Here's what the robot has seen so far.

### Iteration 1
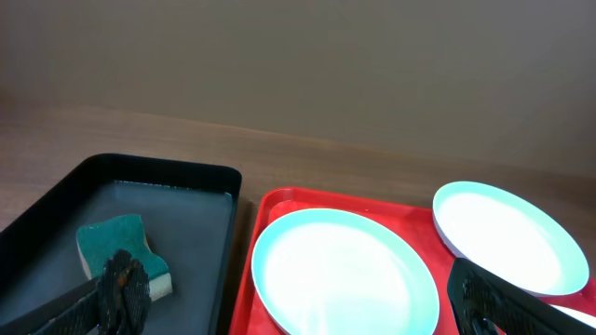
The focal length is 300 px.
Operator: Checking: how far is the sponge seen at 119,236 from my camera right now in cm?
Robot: 27.4

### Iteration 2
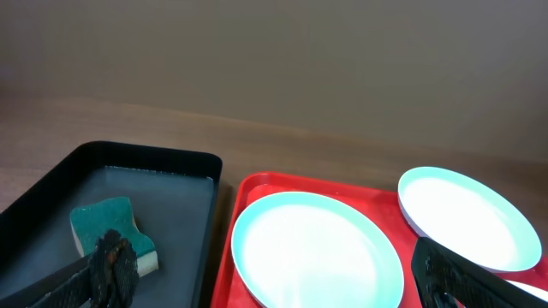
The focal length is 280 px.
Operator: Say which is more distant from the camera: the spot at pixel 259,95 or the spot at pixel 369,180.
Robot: spot at pixel 259,95
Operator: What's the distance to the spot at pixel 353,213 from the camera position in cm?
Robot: 36.1

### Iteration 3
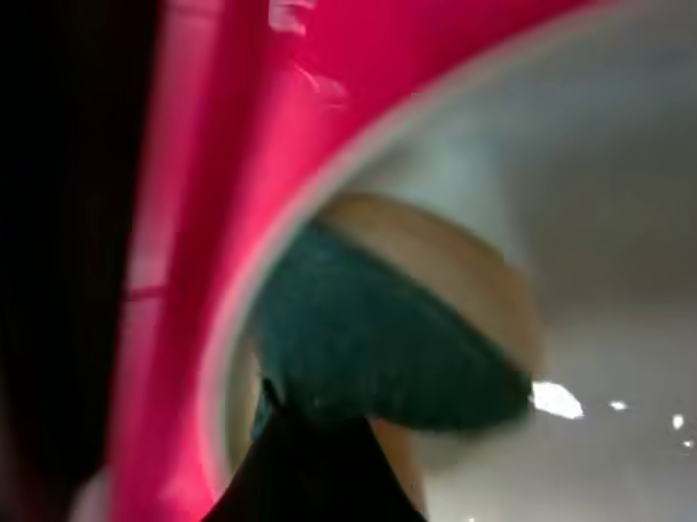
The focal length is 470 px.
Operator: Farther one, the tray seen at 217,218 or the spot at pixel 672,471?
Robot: spot at pixel 672,471

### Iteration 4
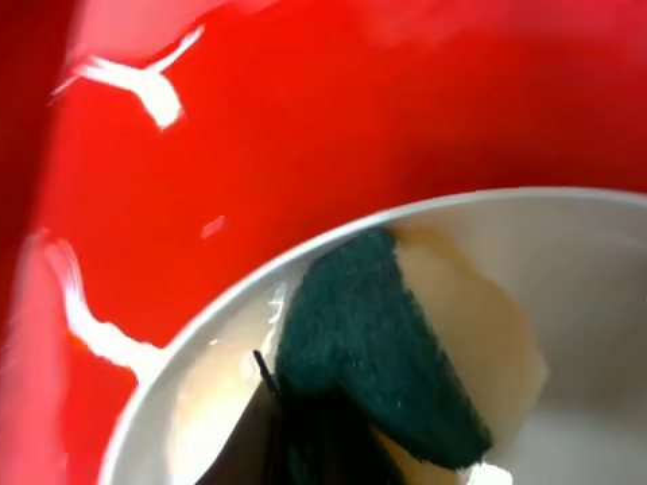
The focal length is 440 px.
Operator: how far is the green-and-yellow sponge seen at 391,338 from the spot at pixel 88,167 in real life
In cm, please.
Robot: 7.7
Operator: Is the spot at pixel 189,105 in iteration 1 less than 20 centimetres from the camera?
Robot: no

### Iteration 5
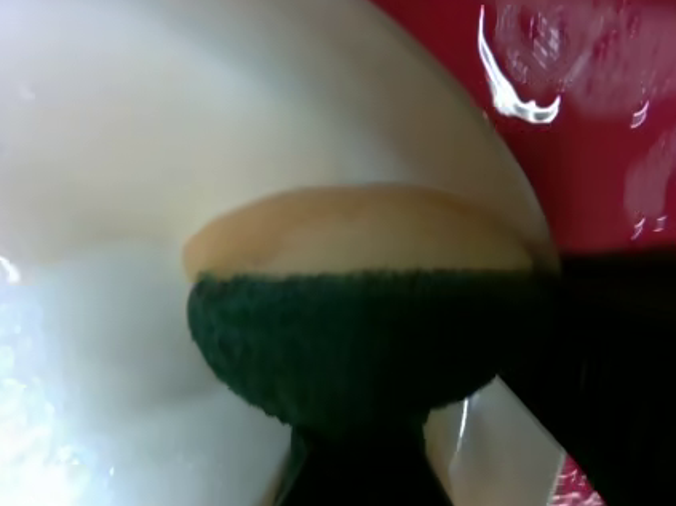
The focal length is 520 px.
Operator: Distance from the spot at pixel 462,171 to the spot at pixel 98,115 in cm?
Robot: 5.3
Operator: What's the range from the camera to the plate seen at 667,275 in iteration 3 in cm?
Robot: 10.2
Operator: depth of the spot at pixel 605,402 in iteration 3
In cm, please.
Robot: 11.7
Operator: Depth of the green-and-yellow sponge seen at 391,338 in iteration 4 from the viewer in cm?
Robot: 9.4
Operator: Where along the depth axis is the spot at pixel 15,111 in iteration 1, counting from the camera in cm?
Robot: 50.7
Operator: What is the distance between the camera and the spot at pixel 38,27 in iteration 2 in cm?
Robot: 49.2
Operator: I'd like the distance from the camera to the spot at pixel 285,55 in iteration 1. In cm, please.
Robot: 53.6
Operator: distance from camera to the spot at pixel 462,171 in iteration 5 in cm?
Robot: 8.4
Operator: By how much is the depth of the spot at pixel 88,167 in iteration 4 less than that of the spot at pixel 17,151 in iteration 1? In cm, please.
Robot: 31.7
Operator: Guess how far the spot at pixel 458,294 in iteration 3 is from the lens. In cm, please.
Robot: 10.2
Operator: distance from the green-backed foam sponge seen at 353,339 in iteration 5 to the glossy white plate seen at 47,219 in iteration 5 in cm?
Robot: 4.5
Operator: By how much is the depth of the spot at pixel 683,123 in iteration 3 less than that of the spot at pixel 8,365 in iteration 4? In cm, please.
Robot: 2.1
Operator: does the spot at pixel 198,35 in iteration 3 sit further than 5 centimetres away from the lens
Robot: yes
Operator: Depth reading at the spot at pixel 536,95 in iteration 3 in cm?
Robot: 8.7
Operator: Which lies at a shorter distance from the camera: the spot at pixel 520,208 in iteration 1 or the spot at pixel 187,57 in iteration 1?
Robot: spot at pixel 520,208 in iteration 1
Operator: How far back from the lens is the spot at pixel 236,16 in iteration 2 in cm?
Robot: 50.3
